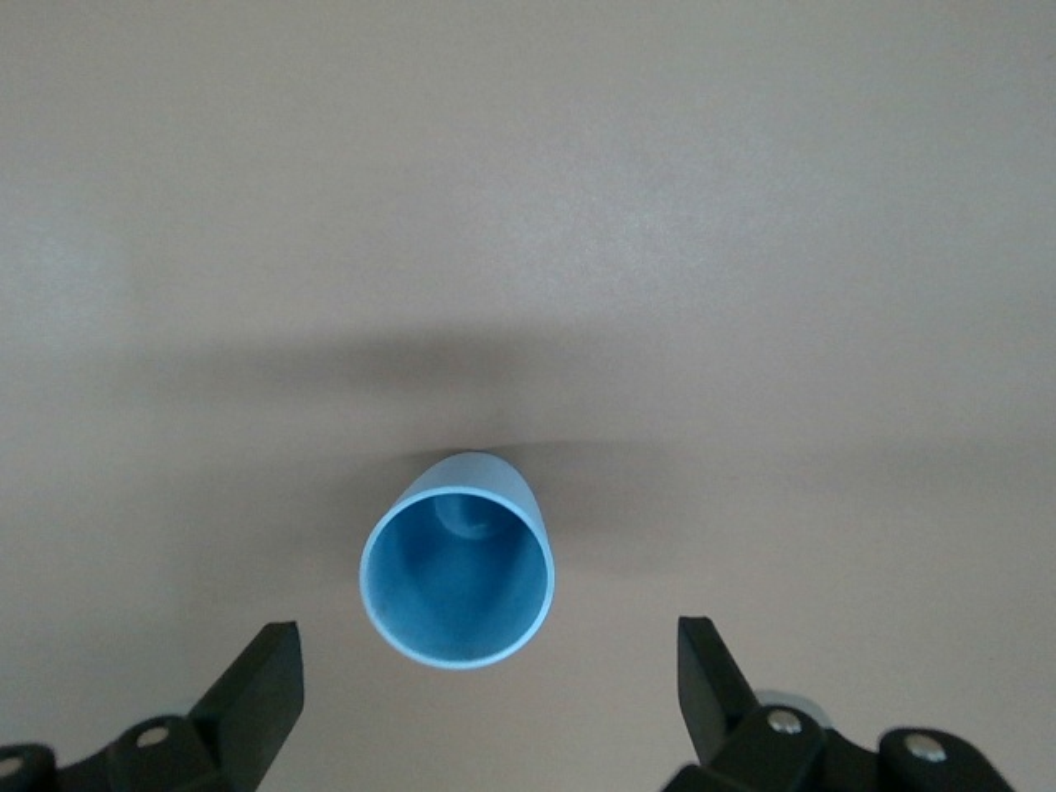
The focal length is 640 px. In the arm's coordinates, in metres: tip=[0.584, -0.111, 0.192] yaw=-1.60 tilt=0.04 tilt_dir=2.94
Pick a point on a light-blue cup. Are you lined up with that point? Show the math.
Light-blue cup: pixel (456, 568)
Where the gripper would land: (506, 497)
Offset right in the image ≈ -0.030 m
Offset up in the image ≈ -0.057 m
Image right, in the arm's axes = (cos(yaw), sin(yaw)) = (cos(-1.60), sin(-1.60)) = (-0.029, -1.000)
Image up, in the arm's axes = (-sin(yaw), cos(yaw)) = (1.000, -0.029)
Move = offset right × image right + offset up × image up = -0.030 × (-0.029, -1.000) + (-0.057) × (1.000, -0.029) = (-0.056, 0.032) m
Goal = tip + move = (0.584, -0.111) + (-0.056, 0.032) = (0.528, -0.079) m
Distance to move = √((-0.056)² + 0.032²) = 0.064 m
Lined up (within 0.02 m)? 0.064 ≥ 0.02, so no
